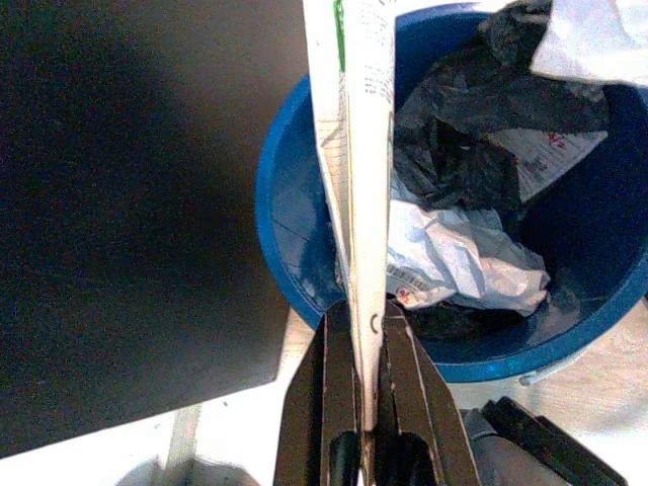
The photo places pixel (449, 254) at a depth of 0.367 metres.
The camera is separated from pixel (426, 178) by 0.394 metres.
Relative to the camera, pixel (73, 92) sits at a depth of 0.228 metres.
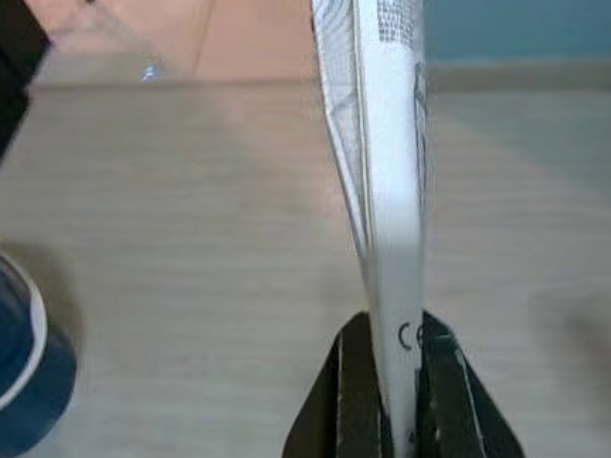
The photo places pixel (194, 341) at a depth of 0.931 metres.
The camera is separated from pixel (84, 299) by 1.003 metres.
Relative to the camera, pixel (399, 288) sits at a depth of 0.074 metres.
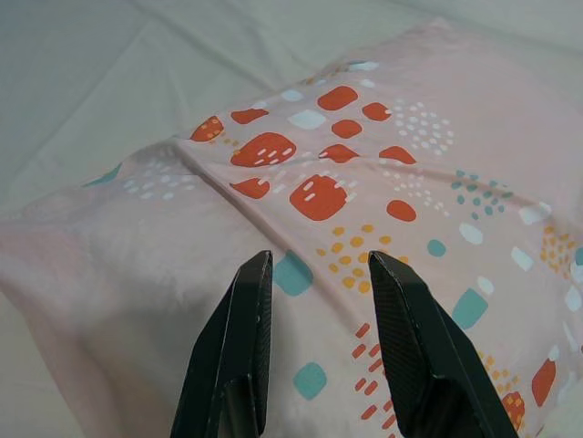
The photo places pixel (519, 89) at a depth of 0.408 metres.
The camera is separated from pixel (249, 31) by 0.598 metres.
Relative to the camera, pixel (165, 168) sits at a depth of 0.271 metres.
